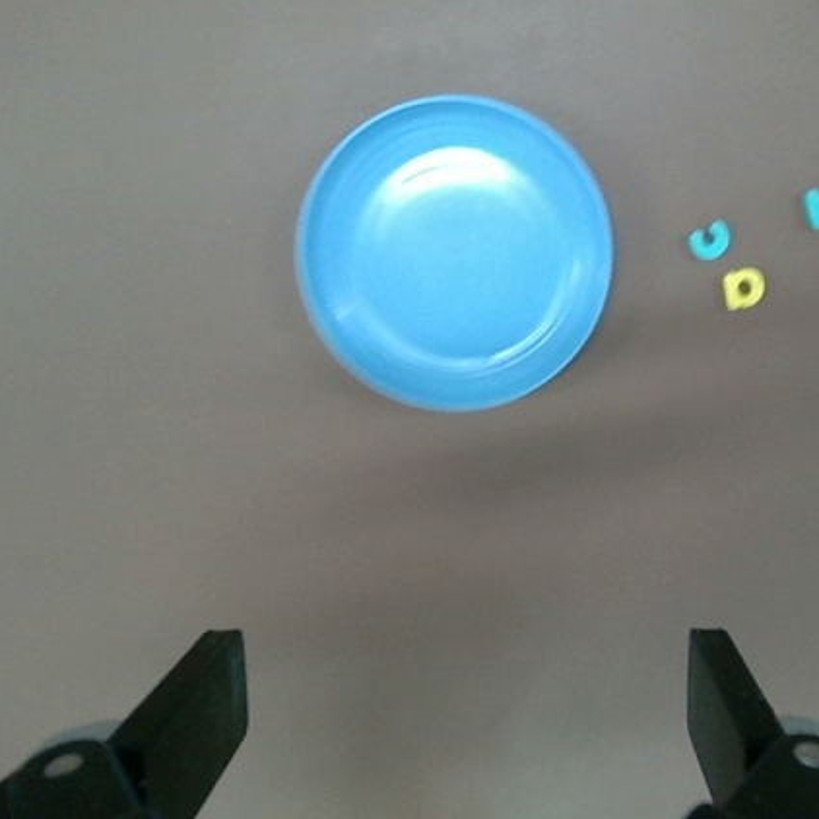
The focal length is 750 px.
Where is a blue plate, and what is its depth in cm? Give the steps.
Location: (457, 245)
Edge pixels: (343, 142), (565, 364)
Apparent size = √((565 − 343)² + (364 − 142)²) = 314 px
Physical size ≈ 19.7 cm
Depth = focal length × physical size ÷ apparent size = 750 × 19.7 ÷ 314 = 47.1 cm
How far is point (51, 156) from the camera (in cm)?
47.7
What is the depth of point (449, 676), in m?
0.56
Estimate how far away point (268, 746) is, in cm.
57.3
